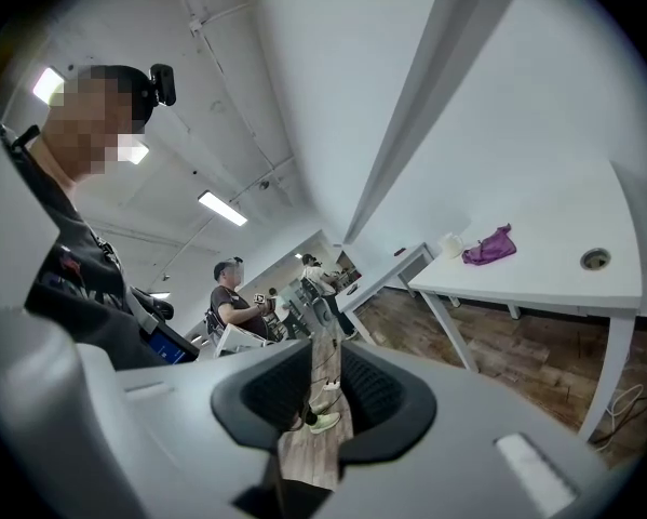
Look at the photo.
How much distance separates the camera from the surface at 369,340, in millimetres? 1274 mm
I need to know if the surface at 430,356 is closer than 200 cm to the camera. yes
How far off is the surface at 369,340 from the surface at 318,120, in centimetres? 199 cm
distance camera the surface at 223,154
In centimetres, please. 183 cm
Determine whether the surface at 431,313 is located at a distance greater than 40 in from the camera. yes
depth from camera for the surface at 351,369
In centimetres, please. 9 cm
